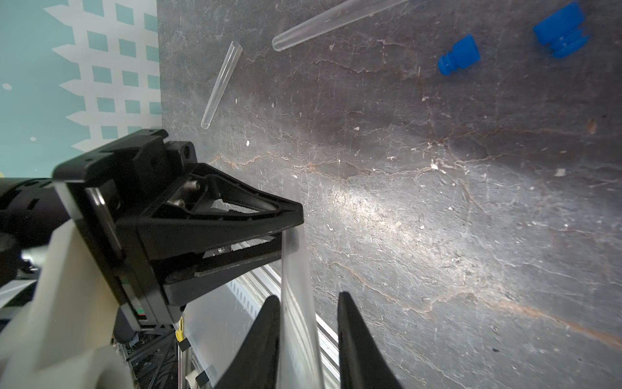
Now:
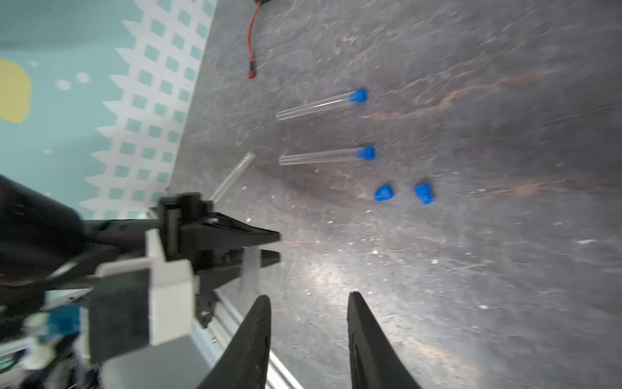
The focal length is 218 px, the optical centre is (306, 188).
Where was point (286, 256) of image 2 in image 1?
[296, 186]
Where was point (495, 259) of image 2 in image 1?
out of view
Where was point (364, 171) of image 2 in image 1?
[418, 24]
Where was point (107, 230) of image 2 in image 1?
moved
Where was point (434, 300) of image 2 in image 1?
[547, 238]
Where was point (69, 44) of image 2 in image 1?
out of view
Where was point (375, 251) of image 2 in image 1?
[434, 165]
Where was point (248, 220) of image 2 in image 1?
[247, 144]
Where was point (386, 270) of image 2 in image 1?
[455, 194]
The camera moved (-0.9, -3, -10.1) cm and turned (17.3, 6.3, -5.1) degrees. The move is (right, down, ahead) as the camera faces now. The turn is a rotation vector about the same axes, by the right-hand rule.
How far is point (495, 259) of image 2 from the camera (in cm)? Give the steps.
In image 1: out of view, so can't triangulate
Depth by eye ~ 21.1 cm
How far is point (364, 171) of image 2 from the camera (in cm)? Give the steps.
In image 1: (418, 24)
Lens distortion: small, but non-square pixels can throw off triangulation
Depth by eye ~ 29.3 cm
